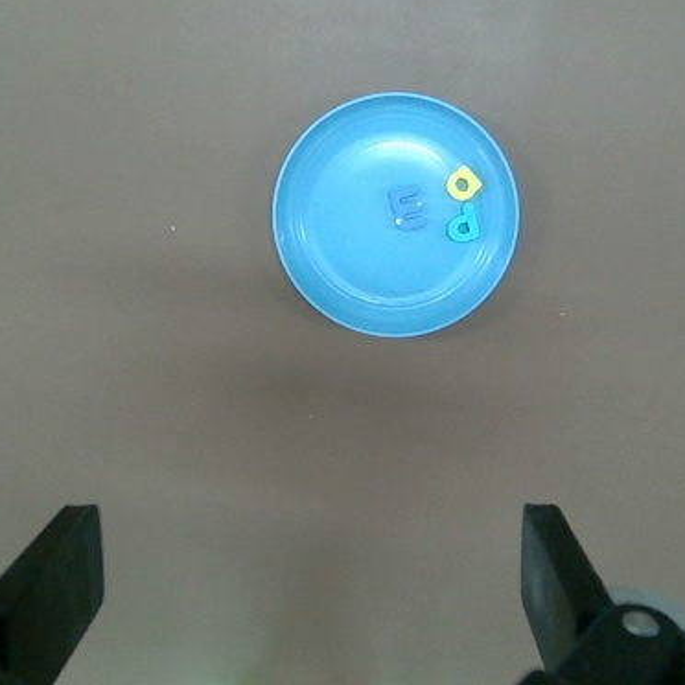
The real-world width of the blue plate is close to twenty centimetres.
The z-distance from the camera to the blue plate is sixty centimetres.
